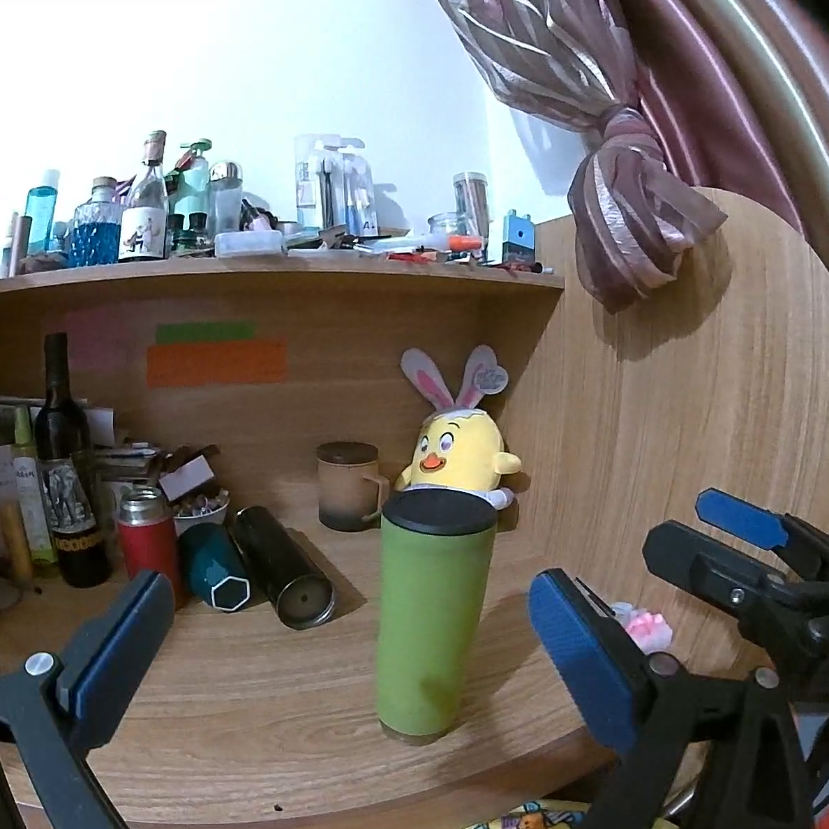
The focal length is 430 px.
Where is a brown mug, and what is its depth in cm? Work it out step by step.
Pixel: (354, 489)
Edge pixels: (318, 487), (389, 485)
Size in the image = √((389 - 318)² + (487 - 485)²) = 71 px
Physical size ≈ 10.5 cm
Depth = focal length · physical size / size in the image = 430 · 10.5 / 71 = 63.6 cm
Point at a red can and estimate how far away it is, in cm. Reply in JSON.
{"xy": [148, 540], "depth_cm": 38.2}
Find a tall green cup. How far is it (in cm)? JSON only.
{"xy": [439, 534], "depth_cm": 21.0}
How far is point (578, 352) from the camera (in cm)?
46.6
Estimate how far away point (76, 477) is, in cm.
40.7
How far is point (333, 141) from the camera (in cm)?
51.0
